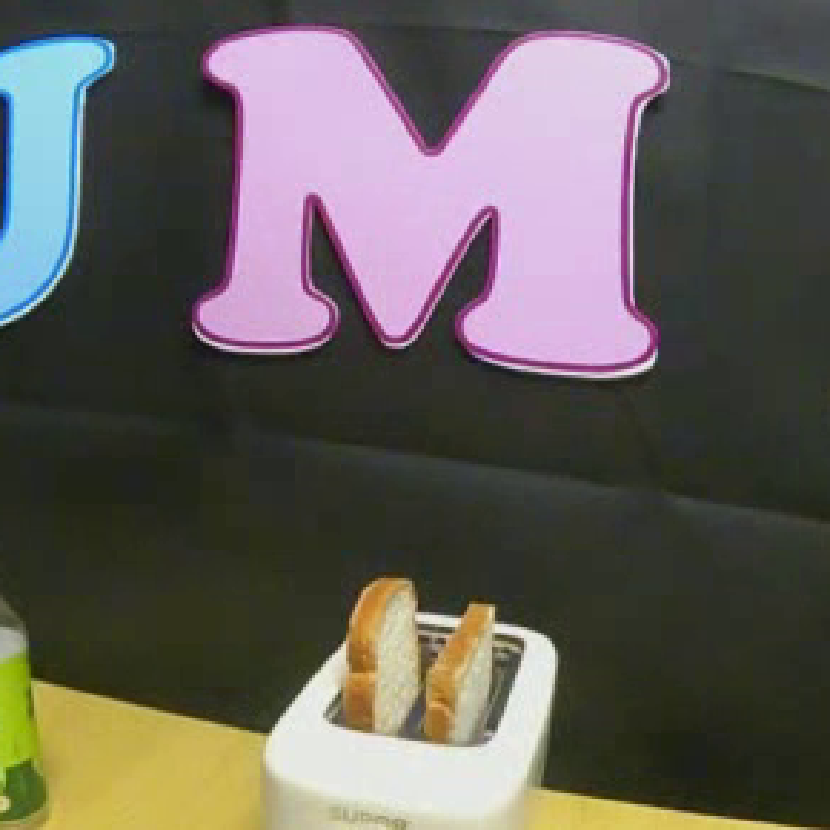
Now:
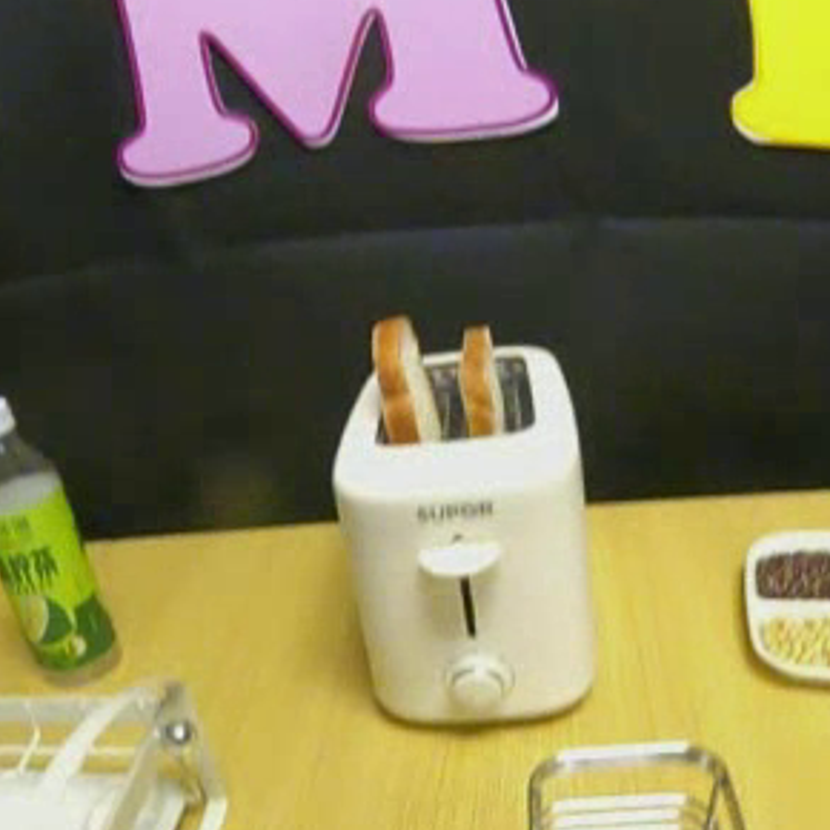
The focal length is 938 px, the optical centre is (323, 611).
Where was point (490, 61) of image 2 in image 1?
[597, 291]
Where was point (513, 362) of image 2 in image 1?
[510, 644]
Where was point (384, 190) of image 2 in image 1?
[451, 408]
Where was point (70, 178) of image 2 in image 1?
[144, 317]
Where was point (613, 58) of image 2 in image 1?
[730, 306]
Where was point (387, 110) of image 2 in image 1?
[475, 324]
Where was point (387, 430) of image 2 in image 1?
[341, 707]
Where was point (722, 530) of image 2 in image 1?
out of view
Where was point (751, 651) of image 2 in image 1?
out of view
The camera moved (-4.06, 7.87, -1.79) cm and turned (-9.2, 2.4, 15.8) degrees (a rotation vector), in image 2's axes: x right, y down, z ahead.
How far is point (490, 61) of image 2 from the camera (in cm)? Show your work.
Same point in image 1: (597, 291)
Lens distortion: too large to triangulate
Depth ≈ 57.6 cm
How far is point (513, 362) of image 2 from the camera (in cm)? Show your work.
Same point in image 1: (510, 644)
Lens distortion: too large to triangulate
Depth ≈ 55.5 cm
